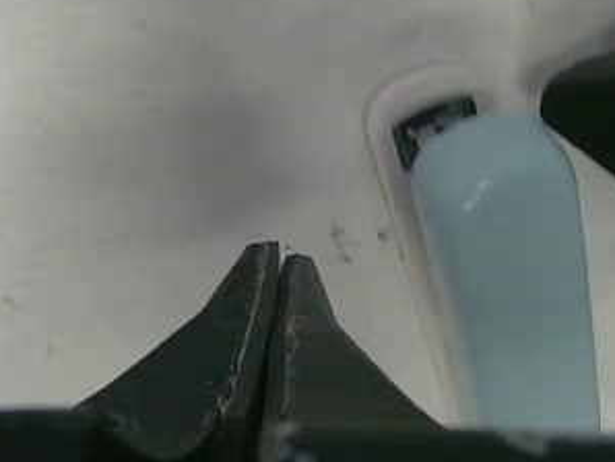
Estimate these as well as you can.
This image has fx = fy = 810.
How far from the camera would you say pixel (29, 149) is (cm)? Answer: 17.5 centimetres
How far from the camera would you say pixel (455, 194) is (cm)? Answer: 14.7 centimetres
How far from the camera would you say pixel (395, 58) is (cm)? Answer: 18.3 centimetres
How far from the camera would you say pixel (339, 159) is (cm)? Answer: 19.1 centimetres
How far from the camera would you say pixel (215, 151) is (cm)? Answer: 18.3 centimetres
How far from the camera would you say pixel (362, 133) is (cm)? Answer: 18.9 centimetres
